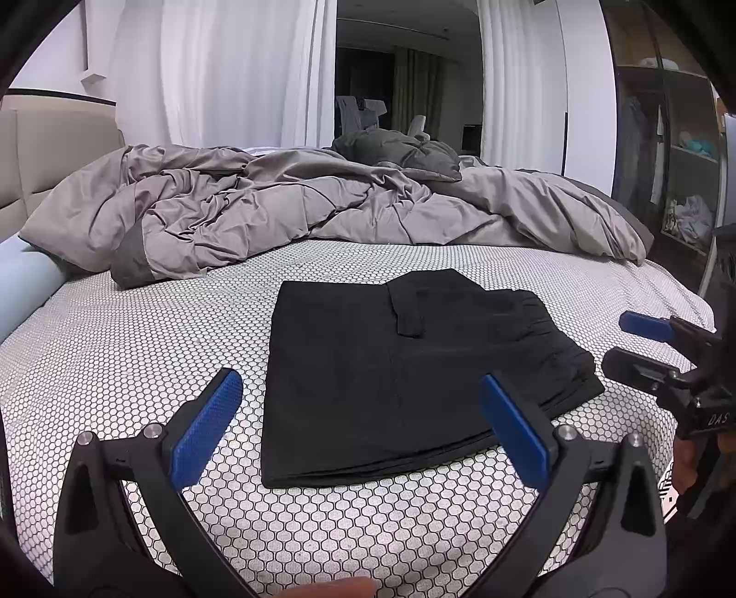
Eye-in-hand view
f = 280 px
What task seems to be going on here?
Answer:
Folding clothing
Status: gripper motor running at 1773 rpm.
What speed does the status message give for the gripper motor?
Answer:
The gripper motor is running at 1773 rpm.
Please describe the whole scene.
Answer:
A black piece of clothing lies folded on a bed with a white, honeycomb-patterned cover, and a rumpled grey duvet is pushed to the far side. Gripper jaws with blue pads reach in from the bottom, and another gripper is visible at the right. Behind the bed are white curtains and, to the right, a wardrobe with shelves and hanging clothes.
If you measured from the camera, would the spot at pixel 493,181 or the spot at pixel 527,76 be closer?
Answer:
the spot at pixel 493,181
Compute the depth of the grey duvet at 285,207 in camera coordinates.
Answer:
about 705 mm
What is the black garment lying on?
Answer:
It is lying on a bed covered with a white sheet that has a dark honeycomb pattern.
